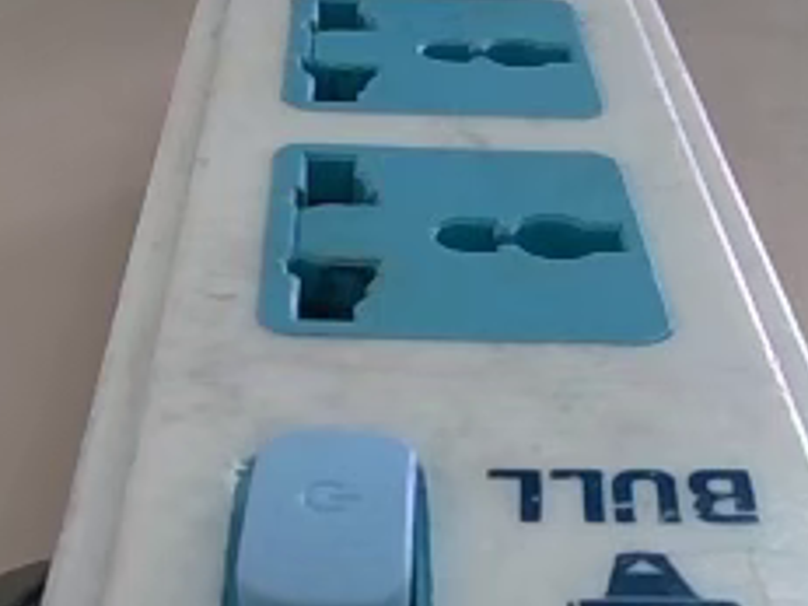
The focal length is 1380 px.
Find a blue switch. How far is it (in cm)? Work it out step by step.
Position in the image: (334, 495)
Endpoints: (237, 537), (419, 553)
Span in pixels = √((419 - 237)² + (553 - 537)²) = 183 px
True span ≈ 1.1 cm
Depth = focal length · true span / span in pixels = 1380 · 1.1 / 183 = 8.3 cm
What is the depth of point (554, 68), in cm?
14.8
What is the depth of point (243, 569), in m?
0.082
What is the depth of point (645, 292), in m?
0.113
